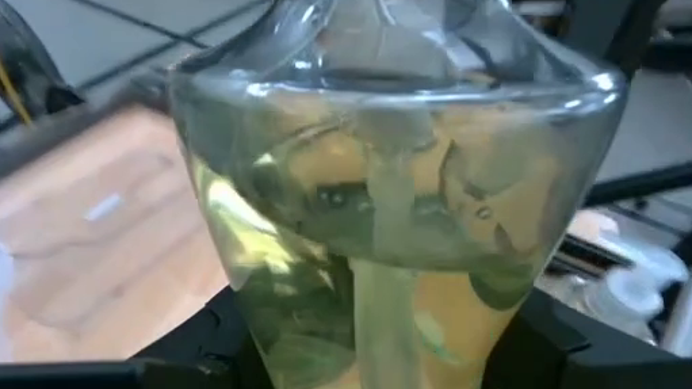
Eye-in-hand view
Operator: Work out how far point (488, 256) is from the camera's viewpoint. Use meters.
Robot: 0.070 m
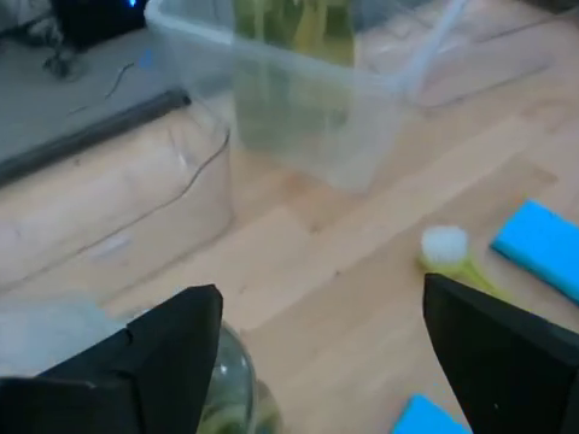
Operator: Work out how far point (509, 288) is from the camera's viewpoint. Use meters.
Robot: 0.337 m
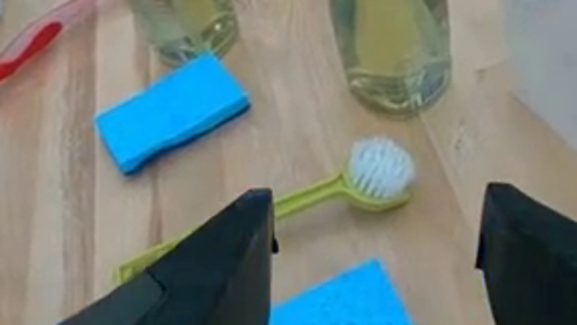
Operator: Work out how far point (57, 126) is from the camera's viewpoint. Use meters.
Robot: 0.520 m
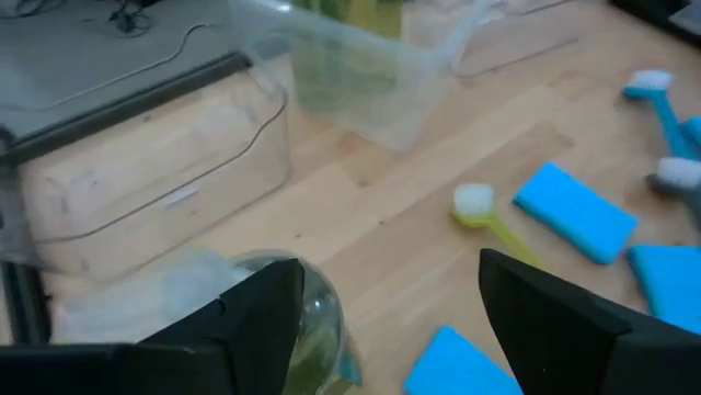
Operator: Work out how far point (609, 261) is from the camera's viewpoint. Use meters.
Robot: 0.331 m
